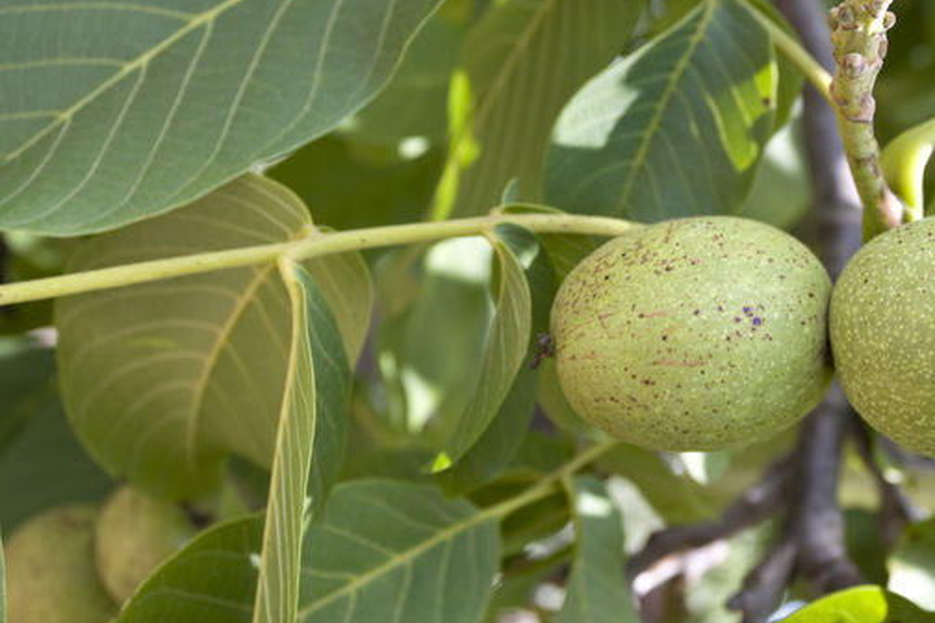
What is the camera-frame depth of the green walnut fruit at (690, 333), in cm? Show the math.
Edge pixels: (548, 333), (827, 333)
Physical size across the line of sight ≈ 4.4 cm
Size in pixels = 827 − 548 = 279 px
Focal length ≈ 2300 px
Distance = focal length × physical size ÷ size in pixels = 2300 × 4.4 ÷ 279 = 36.3 cm
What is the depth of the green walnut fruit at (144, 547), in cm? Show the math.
Edge pixels: (179, 508), (102, 585)
Physical size across the line of sight ≈ 2.2 cm
Size in pixels = √((179 − 102)² + (585 − 508)²) = 109 px
Distance = focal length × physical size ÷ size in pixels = 2300 × 2.2 ÷ 109 = 46.4 cm
